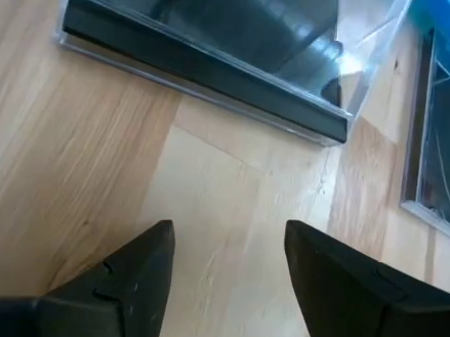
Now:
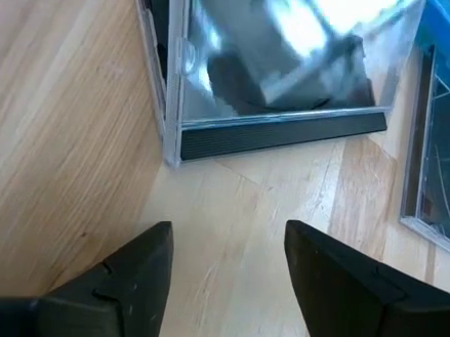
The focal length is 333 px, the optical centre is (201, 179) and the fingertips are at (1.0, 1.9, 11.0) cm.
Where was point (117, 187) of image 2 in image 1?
[119, 175]
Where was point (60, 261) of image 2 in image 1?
[63, 250]
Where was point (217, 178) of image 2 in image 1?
[219, 164]
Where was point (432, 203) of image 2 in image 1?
[432, 187]
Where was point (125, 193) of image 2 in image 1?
[127, 180]
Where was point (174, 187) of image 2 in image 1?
[176, 174]
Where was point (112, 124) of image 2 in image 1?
[111, 110]
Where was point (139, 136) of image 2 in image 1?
[140, 122]
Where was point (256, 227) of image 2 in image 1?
[258, 213]
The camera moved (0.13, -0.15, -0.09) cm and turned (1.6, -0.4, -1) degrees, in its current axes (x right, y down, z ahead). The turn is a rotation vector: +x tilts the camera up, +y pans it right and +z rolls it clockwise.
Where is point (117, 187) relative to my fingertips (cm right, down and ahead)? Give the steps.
Match in image 1: (119, 175)
Lens distortion: small
With the camera's turn undone = (119, 175) rotated by (-1.6, 0.4, 1) degrees = (121, 183)
Disparity in x = 121 - 117 = 4 px, too small to triangulate
Estimated depth ~ 10.4 cm
Right of the camera = (x - centre x) * depth / focal length = (117 - 201) * 10.4 / 333 = -2.6 cm
Down from the camera = (y - centre y) * depth / focal length = (187 - 179) * 10.4 / 333 = 0.2 cm
Offset = (right, down, depth) - fingertips = (-2.6, 0.2, 10.4) - (1.0, 1.9, 11.0) = (-3.6, -1.7, -0.6) cm
Between the fingers? maybe
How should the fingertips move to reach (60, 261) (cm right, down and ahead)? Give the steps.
Match in image 1: (63, 250)
Lens distortion: small
With the camera's turn undone = (63, 250) rotated by (-1.6, 0.4, 1) degrees = (64, 257)
Disparity in x = 64 - 60 = 4 px, too small to triangulate
Estimated depth ~ 9.3 cm
Right of the camera = (x - centre x) * depth / focal length = (60 - 201) * 9.3 / 333 = -3.9 cm
Down from the camera = (y - centre y) * depth / focal length = (261 - 179) * 9.3 / 333 = 2.3 cm
Offset = (right, down, depth) - fingertips = (-3.9, 2.3, 9.3) - (1.0, 1.9, 11.0) = (-4.9, 0.4, -1.7) cm
Between the fingers? maybe
